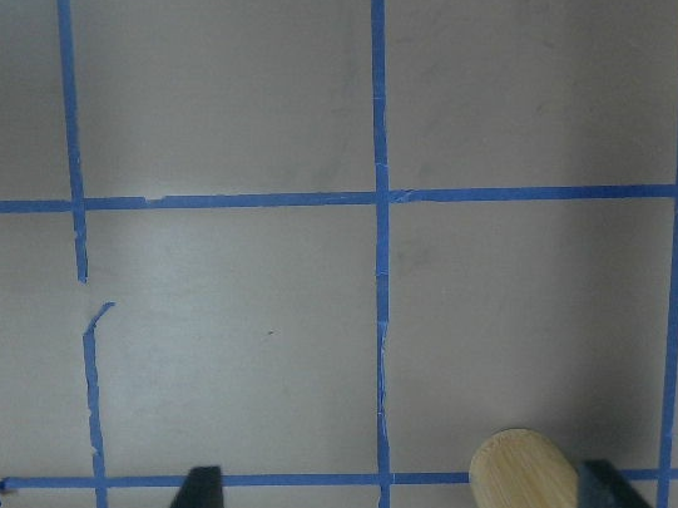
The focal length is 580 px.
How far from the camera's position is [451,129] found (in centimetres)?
45.4

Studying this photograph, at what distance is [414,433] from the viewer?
0.486 metres

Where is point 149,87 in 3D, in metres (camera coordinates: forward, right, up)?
(0.462, -0.148, 0.131)

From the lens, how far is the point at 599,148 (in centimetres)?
45.0

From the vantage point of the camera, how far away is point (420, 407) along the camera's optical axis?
0.483m

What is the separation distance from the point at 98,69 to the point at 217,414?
29.5 centimetres

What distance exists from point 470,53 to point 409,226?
14.1 centimetres

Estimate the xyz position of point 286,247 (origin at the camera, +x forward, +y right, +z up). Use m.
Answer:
(0.472, -0.043, 0.005)

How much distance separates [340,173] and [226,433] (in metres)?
0.239

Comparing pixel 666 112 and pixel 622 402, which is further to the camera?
pixel 622 402

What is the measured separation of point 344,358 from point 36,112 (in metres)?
0.315

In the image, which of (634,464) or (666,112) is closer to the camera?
(666,112)

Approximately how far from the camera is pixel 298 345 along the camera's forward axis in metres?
0.482

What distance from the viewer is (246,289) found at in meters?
0.478

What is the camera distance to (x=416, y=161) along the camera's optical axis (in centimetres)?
45.9

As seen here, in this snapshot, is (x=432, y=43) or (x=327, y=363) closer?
(x=432, y=43)

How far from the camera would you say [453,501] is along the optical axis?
0.492 metres

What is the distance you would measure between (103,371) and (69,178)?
0.162 metres

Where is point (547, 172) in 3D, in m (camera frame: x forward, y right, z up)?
(0.454, 0.165, 0.065)

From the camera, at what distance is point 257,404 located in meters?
0.490

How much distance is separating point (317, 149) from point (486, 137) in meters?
0.134
